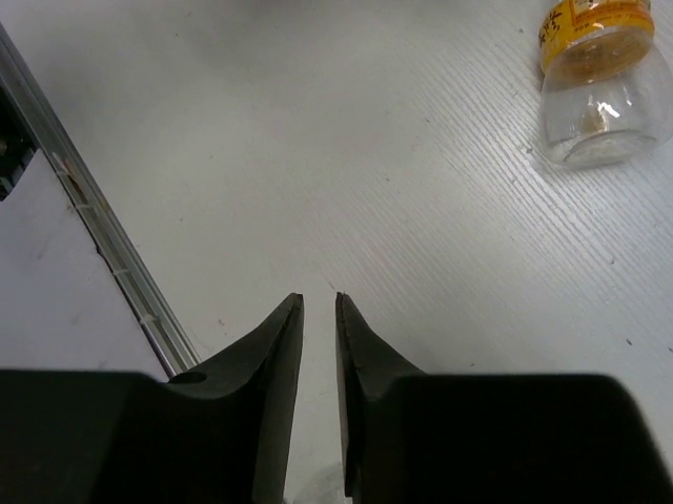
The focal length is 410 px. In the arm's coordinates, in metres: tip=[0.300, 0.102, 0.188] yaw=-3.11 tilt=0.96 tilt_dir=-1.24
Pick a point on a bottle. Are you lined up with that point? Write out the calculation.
Bottle: pixel (608, 79)
Going straight down, the gripper lands at: (419, 283)
Error right in the picture: about 0.118 m
Error up in the picture: about 0.126 m
Picture right, in the arm's axes = (cos(yaw), sin(yaw)) = (cos(-3.11), sin(-3.11)) = (-1.000, -0.032)
Picture up, in the arm's axes = (-sin(yaw), cos(yaw)) = (0.032, -1.000)
Move = error right * picture right + error up * picture up = 0.118 * (-1.000, -0.032) + 0.126 * (0.032, -1.000) = (-0.114, -0.130) m
New position = tip + move = (0.300, 0.102) + (-0.114, -0.130) = (0.186, -0.028) m
Distance to move = sqrt((-0.114)^2 + (-0.130)^2) = 0.173 m
Lined up (within 0.02 m)? 0.173 >= 0.02, so no
